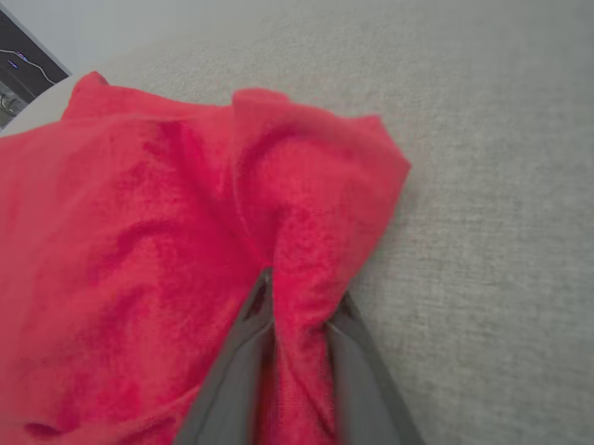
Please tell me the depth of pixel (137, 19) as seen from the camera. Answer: 69.5 cm
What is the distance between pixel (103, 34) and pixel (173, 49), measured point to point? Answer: 67.1 cm
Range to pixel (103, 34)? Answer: 75.4 cm
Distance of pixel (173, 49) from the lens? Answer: 27.7 cm
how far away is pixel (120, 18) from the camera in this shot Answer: 69.6 cm
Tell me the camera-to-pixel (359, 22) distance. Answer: 16.1 cm
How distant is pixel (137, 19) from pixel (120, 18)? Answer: 3.9 cm
